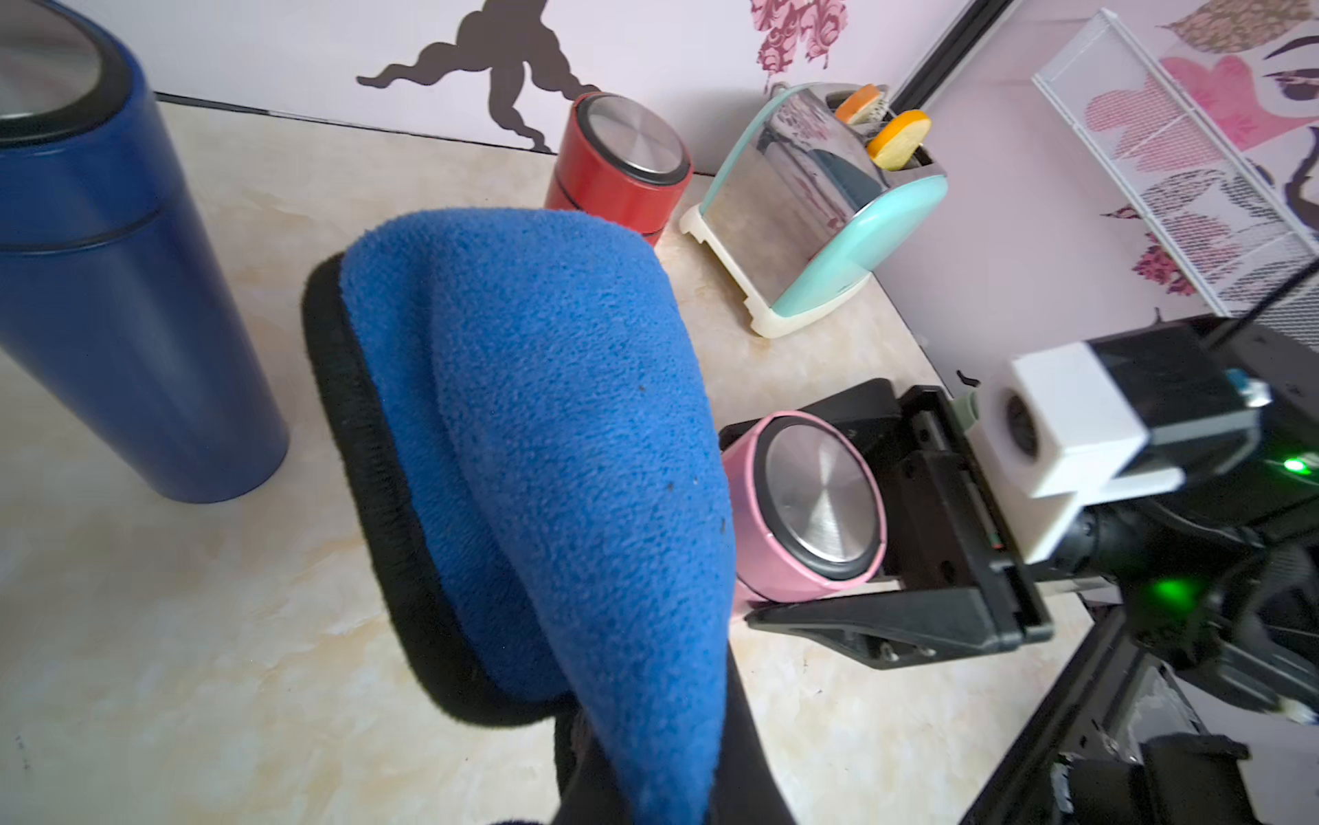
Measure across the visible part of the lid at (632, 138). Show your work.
Actual size ≈ 5.7 cm
Opposite edges: (582, 104), (686, 174)
Size in the image = sqrt((686 - 582)^2 + (174 - 104)^2) = 125 px
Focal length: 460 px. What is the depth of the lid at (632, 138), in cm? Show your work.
Distance from the camera = focal length * actual size / size in the image = 460 * 5.7 / 125 = 21.0 cm
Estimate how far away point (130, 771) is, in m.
0.207
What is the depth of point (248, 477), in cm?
25.9
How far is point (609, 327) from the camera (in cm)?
8.1
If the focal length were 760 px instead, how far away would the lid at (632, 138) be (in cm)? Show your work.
Distance from the camera = focal length * actual size / size in the image = 760 * 5.7 / 125 = 34.7 cm
